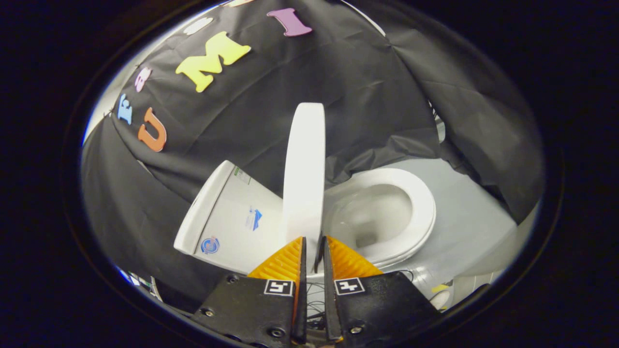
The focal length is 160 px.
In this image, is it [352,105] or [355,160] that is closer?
[352,105]

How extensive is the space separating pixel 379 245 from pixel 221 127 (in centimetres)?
103.2

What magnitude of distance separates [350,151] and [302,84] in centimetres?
63.2

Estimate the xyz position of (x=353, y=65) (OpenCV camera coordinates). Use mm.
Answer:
(224, -719, 629)

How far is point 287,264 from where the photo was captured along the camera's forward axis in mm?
92

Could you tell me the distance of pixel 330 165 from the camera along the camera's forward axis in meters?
1.179

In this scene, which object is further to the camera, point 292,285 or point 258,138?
point 258,138

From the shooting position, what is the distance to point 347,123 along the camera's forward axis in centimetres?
96.6

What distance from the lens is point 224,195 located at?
39.1 centimetres

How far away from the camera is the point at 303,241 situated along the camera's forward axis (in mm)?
127

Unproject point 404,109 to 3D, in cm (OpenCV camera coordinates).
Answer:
(57.5, -49.0, 78.2)

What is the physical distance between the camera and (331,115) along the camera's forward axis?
0.915 m

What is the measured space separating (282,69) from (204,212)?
0.847 meters

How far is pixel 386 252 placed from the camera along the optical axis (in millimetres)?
308

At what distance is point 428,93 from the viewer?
0.560 m

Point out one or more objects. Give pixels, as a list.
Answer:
- toilet lid (304, 169)
- open seat ring (416, 208)
- grey floor (474, 217)

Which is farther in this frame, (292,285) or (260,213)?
(260,213)

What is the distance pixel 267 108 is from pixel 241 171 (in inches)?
20.46
